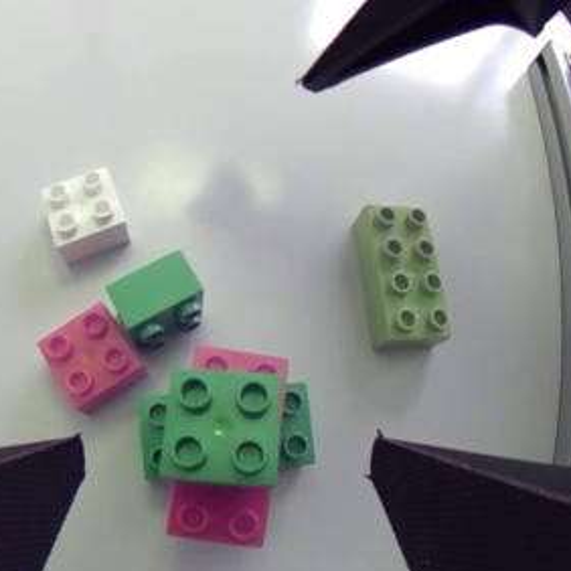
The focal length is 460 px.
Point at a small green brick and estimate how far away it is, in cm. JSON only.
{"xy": [156, 294], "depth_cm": 16.3}
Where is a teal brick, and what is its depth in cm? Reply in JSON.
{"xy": [296, 416], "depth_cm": 16.6}
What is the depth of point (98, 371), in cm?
16.7
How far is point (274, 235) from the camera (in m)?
0.21
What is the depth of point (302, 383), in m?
0.17
